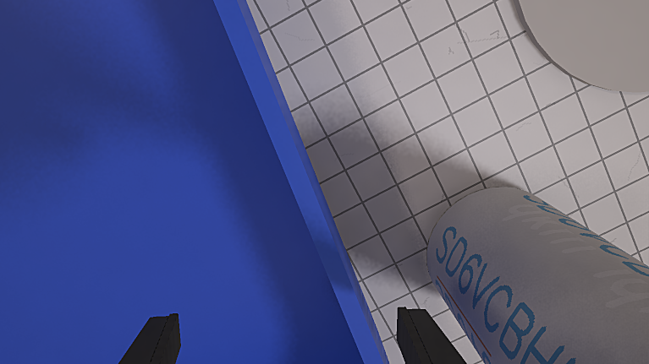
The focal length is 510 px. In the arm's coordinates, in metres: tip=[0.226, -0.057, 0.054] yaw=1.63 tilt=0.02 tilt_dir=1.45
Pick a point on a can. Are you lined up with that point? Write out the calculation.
Can: at (537, 283)
Where the gripper would land: (280, 193)
Error right in the image ≈ 0.065 m
Error up in the image ≈ -0.006 m
Image right, in the arm's axes = (cos(yaw), sin(yaw)) = (cos(1.63), sin(1.63)) = (-0.059, 0.998)
Image up, in the arm's axes = (-sin(yaw), cos(yaw)) = (-0.998, -0.059)
Move = error right × image right + error up × image up = 0.065 × (-0.059, 0.998) + (-0.006) × (-0.998, -0.059) = (0.002, 0.065) m
New position = tip + move = (0.226, -0.057) + (0.002, 0.065) = (0.228, 0.008) m
Length of the move = √(0.002² + 0.065²) = 0.065 m
Lined up (within 0.02 m)? 0.065 ≥ 0.02, so no
